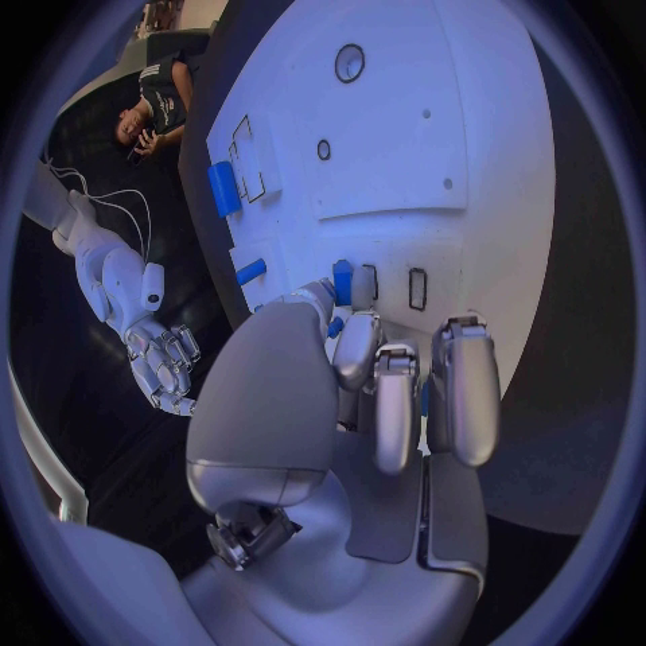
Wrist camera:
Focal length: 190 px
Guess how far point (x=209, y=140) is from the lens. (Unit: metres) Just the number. 0.207
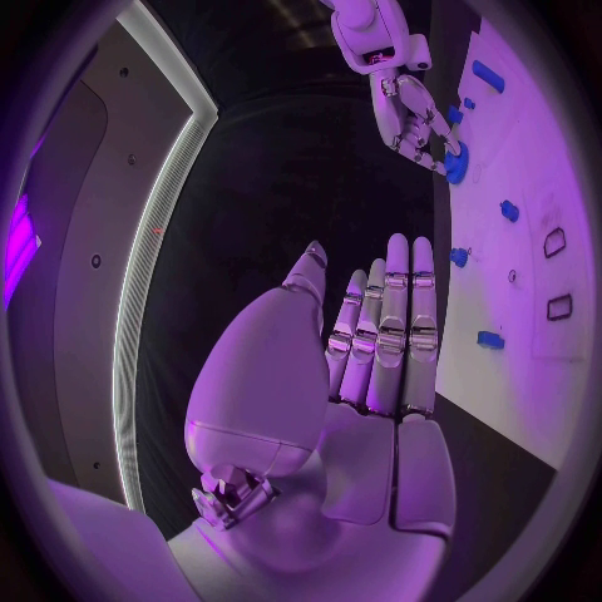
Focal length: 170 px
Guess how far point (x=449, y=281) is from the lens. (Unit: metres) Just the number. 0.207
